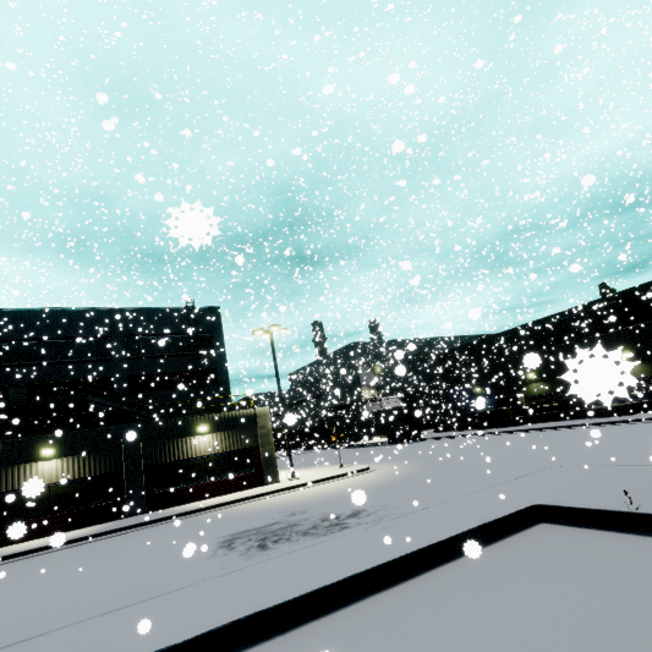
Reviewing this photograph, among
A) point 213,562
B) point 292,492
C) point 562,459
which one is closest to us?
point 213,562

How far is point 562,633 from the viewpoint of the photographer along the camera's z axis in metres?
5.40

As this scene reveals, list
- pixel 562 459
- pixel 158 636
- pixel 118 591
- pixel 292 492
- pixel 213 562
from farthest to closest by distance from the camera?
pixel 292 492 → pixel 562 459 → pixel 213 562 → pixel 118 591 → pixel 158 636

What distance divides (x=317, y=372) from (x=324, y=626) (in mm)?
64546

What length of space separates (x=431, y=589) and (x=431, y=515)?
11.5 feet

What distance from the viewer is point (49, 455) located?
19230 mm

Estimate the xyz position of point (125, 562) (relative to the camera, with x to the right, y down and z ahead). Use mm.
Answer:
(-6503, 7680, 11892)

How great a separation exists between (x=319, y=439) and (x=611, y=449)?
44.0 meters

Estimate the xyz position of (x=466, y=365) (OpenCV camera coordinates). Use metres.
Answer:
(19.42, 5.77, 55.76)

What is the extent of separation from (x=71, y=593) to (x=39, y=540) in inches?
422

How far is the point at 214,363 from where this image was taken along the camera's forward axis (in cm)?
3313

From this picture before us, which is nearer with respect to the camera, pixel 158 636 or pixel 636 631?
pixel 636 631

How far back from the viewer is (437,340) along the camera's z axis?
6561cm

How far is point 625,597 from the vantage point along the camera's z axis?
20.0ft

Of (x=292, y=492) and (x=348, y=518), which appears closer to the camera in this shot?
(x=348, y=518)

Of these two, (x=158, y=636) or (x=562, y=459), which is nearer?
(x=158, y=636)

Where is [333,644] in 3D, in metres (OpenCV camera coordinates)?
(0.10, 4.99, 5.88)

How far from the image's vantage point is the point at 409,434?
139ft

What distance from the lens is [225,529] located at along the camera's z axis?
14404 mm

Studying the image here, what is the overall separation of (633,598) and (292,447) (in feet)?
177

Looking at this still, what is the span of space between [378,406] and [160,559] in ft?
165

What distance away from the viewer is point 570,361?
1.06 metres

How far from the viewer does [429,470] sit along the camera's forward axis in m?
20.7
